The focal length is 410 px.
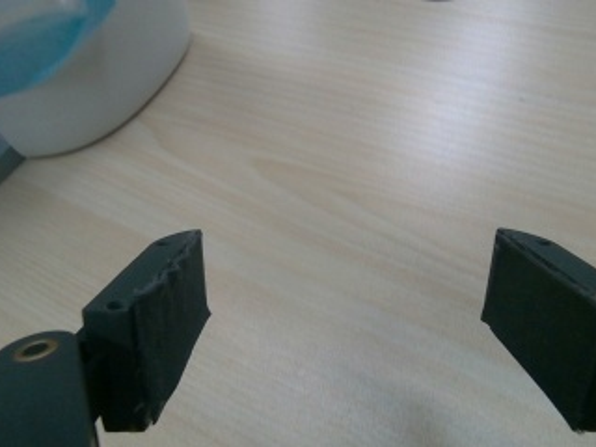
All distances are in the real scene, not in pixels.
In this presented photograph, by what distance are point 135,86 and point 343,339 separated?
185 mm

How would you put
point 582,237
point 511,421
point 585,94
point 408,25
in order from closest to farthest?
point 511,421 → point 582,237 → point 585,94 → point 408,25

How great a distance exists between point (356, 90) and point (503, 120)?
0.088 meters

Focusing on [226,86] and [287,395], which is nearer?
[287,395]

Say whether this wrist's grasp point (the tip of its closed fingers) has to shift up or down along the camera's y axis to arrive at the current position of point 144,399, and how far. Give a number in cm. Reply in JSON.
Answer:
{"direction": "down", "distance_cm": 2.3}

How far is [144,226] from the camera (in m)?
0.192

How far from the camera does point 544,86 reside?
24.8 cm

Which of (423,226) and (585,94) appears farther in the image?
(585,94)

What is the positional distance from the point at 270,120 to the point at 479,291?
0.481ft

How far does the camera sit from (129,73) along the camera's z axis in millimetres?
228

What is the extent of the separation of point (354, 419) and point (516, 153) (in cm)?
16.1

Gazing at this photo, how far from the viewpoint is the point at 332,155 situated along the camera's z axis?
216 millimetres

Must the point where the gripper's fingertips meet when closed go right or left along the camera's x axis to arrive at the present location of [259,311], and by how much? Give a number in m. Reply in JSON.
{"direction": "left", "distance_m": 0.027}

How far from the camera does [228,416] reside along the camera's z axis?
138 millimetres

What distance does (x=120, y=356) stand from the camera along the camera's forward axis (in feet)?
0.213

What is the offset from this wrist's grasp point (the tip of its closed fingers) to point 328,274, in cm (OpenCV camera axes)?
(0.1, 1.5, 5.8)

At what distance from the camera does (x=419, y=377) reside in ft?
0.467

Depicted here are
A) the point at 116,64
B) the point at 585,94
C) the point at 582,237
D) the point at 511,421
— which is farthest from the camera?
the point at 585,94

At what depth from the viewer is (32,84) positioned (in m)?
0.187

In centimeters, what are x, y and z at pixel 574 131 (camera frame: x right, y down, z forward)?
(15.4, -5.1, 22.0)

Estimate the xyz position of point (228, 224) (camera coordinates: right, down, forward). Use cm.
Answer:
(-3.2, 0.0, 19.0)

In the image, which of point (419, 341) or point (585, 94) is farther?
point (585, 94)

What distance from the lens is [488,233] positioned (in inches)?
7.07

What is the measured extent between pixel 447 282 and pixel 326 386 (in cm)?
6.6

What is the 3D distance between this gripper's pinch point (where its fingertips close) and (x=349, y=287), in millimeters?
58

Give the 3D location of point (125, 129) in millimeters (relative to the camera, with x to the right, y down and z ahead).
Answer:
(-101, -55, 239)

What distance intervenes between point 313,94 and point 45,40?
14.2cm
